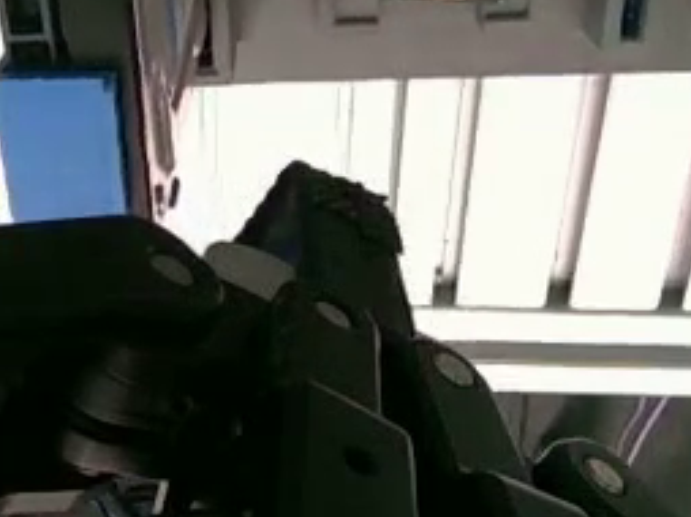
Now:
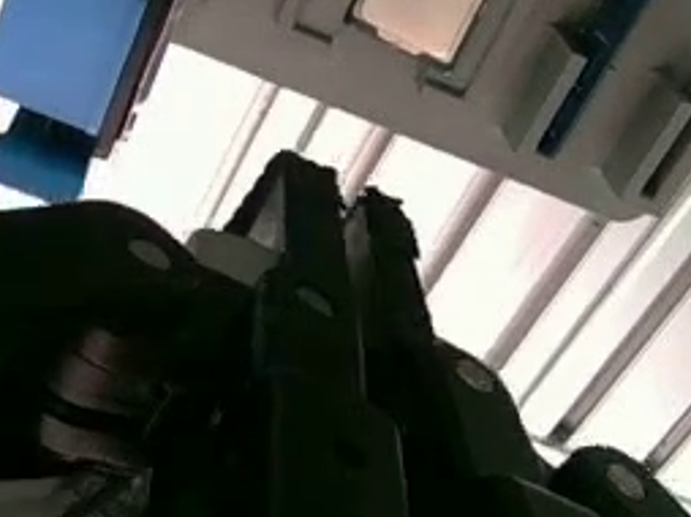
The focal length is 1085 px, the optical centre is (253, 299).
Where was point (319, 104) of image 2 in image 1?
[397, 81]
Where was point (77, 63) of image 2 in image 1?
[84, 167]
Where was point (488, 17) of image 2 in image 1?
out of view
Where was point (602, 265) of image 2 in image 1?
out of view
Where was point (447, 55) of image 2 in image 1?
out of view
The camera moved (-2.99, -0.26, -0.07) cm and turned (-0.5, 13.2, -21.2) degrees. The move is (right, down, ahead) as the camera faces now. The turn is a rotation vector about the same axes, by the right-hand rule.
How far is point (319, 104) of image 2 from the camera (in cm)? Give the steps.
Same point in image 1: (397, 81)
Lens distortion: small
Without the rotation = (397, 81) rotated by (0.5, -13.2, 21.2) degrees = (222, 95)
Disparity in x = 222 − 319 = -97 px
Pixels from centre = 222 − 253 = -31 px
Depth = (focal length × move right − pixels from centre × move ahead) / disparity = (1085 × (-2.99) − (-31) × (-0.07)) / (-97) = (-3244.15 − 2.17) / (-97) = -3246.32 / (-97) = 33.5 cm
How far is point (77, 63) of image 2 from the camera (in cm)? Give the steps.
Same point in image 1: (84, 167)
Lens distortion: small
Without the rotation = (84, 167) rotated by (0.5, -13.2, 21.2) degrees = (-114, 46)
Disparity in x = -114 − 77 = -191 px
Pixels from centre = -114 − 253 = -367 px
Depth = (focal length × move right − pixels from centre × move ahead) / disparity = (1085 × (-2.99) − (-367) × (-0.07)) / (-191) = (-3244.15 − 25.69) / (-191) = -3269.84 / (-191) = 17.1 cm
